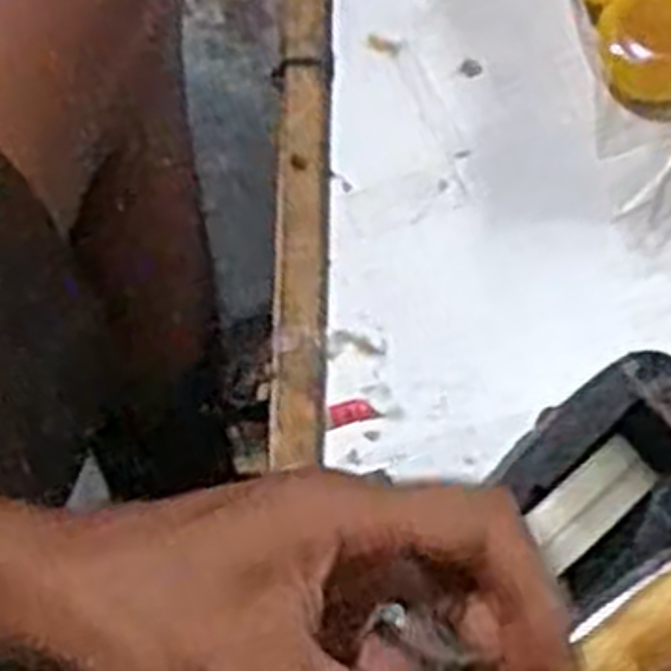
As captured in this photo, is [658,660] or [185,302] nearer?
[658,660]

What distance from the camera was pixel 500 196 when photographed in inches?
28.04

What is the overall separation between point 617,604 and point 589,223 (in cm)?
22.8

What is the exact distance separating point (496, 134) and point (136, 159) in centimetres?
18.9

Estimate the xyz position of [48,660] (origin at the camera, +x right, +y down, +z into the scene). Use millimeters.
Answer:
(-79, 89, 393)

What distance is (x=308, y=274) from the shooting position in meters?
0.687

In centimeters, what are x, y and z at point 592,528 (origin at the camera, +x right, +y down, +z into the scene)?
(10.0, 7.5, 54.5)

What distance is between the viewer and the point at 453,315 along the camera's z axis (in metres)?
0.688

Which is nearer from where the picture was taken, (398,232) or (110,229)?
(110,229)

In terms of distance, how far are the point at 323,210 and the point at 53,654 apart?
1.176 feet

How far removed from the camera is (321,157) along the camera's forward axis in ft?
2.327

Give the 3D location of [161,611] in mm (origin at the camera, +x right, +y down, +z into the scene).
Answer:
(-45, 72, 371)

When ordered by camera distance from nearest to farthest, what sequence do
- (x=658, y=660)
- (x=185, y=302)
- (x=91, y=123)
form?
(x=658, y=660)
(x=91, y=123)
(x=185, y=302)

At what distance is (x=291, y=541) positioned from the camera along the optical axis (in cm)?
36.7

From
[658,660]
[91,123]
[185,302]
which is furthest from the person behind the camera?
[185,302]

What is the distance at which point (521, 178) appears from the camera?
2.338ft

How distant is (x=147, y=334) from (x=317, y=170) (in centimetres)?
12.1

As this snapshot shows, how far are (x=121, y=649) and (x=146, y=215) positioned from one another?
318 mm

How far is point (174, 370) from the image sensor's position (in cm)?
68.1

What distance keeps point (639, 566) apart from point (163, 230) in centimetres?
27.2

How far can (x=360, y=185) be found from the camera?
2.322 ft

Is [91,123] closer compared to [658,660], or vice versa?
[658,660]

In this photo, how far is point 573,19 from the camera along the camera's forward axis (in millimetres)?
732
